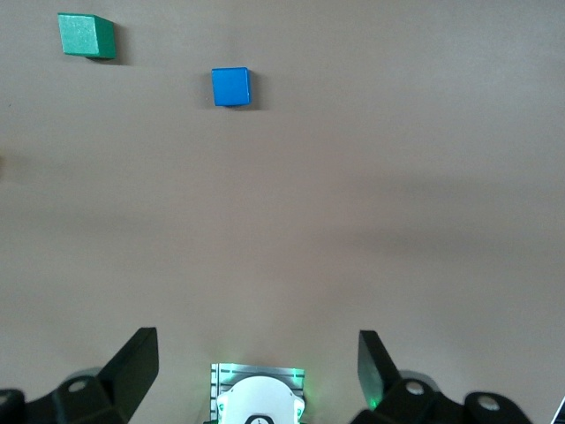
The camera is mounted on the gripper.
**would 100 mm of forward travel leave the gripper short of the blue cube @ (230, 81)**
Yes.

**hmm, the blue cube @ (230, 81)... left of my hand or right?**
Left.

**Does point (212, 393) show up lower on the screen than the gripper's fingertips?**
Yes.

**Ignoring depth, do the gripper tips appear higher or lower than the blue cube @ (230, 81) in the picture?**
Lower.

